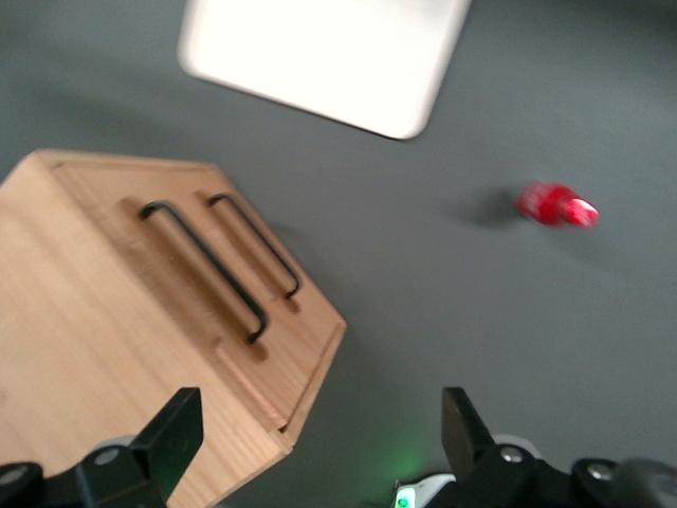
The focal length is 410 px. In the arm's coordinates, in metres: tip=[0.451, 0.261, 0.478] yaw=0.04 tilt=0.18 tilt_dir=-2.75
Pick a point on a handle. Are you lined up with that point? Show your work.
Handle: at (159, 205)
Where the gripper would land: (390, 228)
Error right in the image ≈ -0.206 m
Error up in the image ≈ 0.058 m
Image right, in the arm's axes = (cos(yaw), sin(yaw)) = (cos(0.04), sin(0.04)) = (0.999, 0.040)
Image up, in the arm's axes = (-sin(yaw), cos(yaw)) = (-0.040, 0.999)
Move = error right × image right + error up × image up = -0.206 × (0.999, 0.040) + 0.058 × (-0.040, 0.999) = (-0.208, 0.050) m
Goal = tip + move = (0.451, 0.261) + (-0.208, 0.050) = (0.243, 0.311) m
Distance to move = √((-0.208)² + 0.050²) = 0.214 m
Lined up (within 0.02 m)? 0.214 ≥ 0.02, so no
